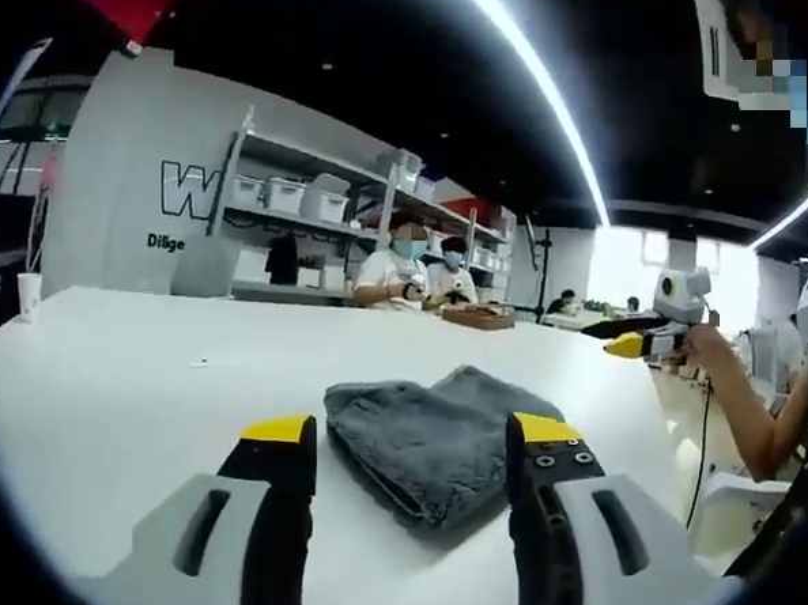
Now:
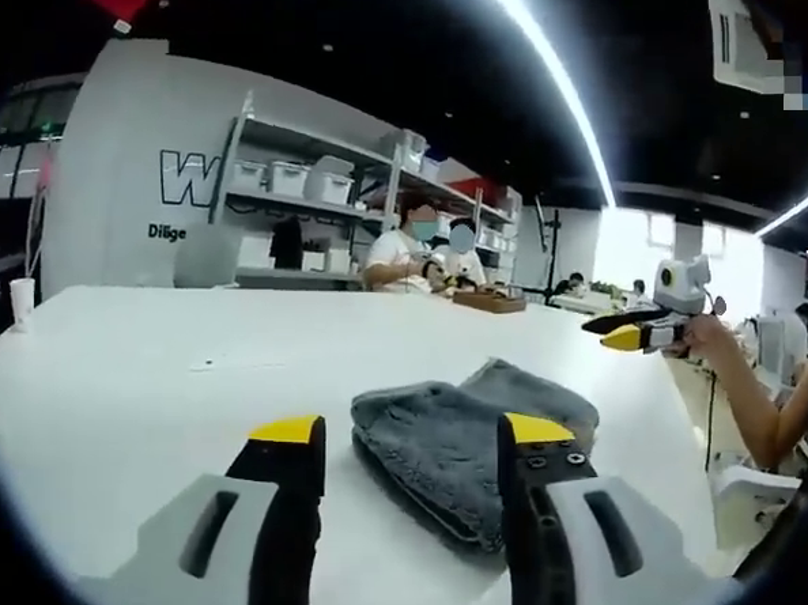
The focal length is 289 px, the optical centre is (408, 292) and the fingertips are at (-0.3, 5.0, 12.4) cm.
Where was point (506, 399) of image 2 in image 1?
[473, 400]
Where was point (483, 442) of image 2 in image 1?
[448, 436]
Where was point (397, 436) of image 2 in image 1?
[363, 424]
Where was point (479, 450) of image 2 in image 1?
[443, 443]
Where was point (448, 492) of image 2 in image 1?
[412, 481]
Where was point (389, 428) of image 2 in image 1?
[356, 417]
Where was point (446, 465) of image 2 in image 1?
[410, 454]
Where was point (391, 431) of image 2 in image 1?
[357, 419]
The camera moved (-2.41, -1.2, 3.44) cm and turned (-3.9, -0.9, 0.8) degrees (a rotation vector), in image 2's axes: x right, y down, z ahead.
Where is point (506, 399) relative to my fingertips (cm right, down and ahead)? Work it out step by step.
Same point in image 1: (473, 400)
Lens distortion: too large to triangulate
Depth by eye ≈ 28.1 cm
Right of the camera ≈ 10.5 cm
Down from the camera ≈ 11.4 cm
From the fingertips = (right, down, depth) - fingertips = (10.5, 11.4, 28.1) - (-0.3, 5.0, 12.4) = (10.8, 6.4, 15.7) cm
Is that point where the fingertips would close? no
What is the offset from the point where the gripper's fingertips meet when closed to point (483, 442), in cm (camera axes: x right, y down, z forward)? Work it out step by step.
Same point in image 1: (448, 436)
Lens distortion: too large to triangulate
Depth by eye ≈ 19.4 cm
Right of the camera ≈ 5.7 cm
Down from the camera ≈ 11.5 cm
From the fingertips = (right, down, depth) - fingertips = (5.7, 11.5, 19.4) - (-0.3, 5.0, 12.4) = (6.0, 6.5, 7.0) cm
Is that point where the fingertips would close? no
